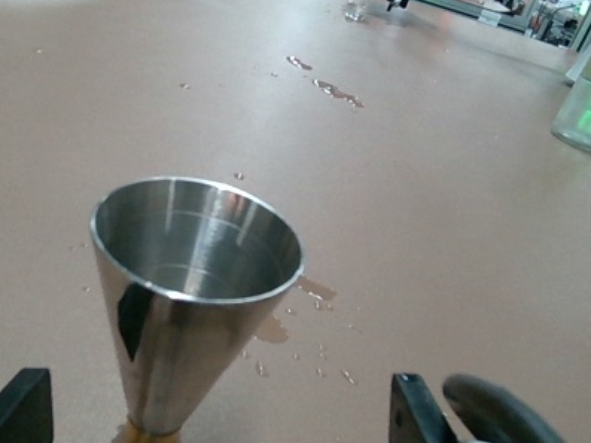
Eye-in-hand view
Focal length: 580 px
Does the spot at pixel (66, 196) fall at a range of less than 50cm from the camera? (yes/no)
yes
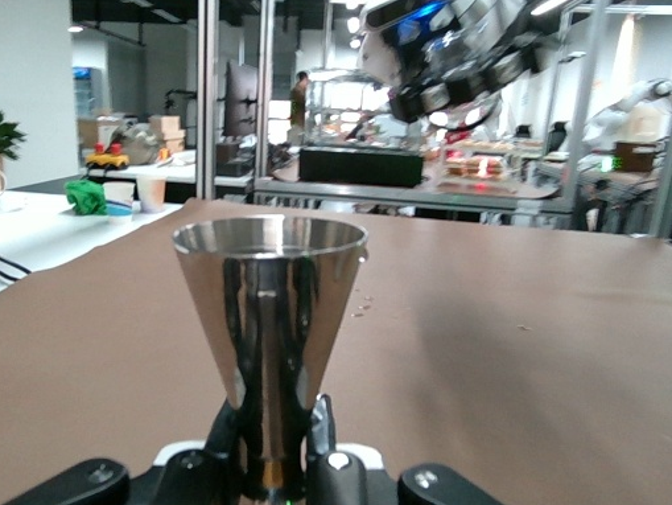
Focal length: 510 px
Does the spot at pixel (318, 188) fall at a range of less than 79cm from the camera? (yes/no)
no
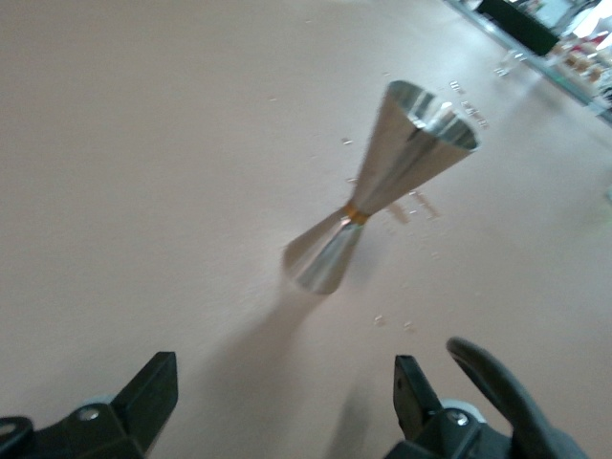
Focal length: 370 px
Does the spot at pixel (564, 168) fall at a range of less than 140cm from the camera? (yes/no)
yes
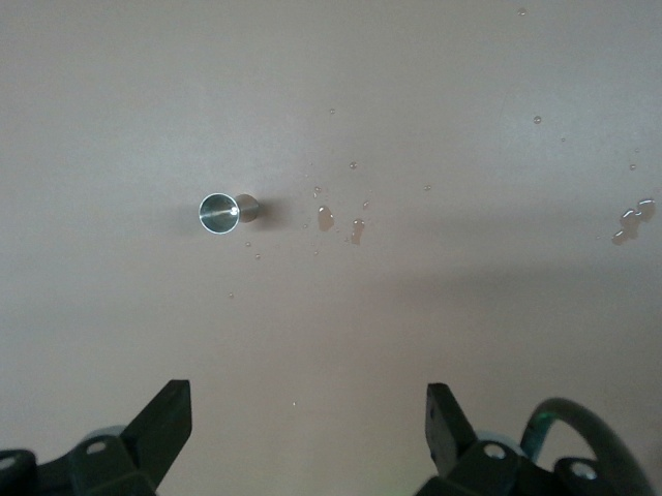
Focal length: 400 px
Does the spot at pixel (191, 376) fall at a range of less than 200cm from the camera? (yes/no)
yes
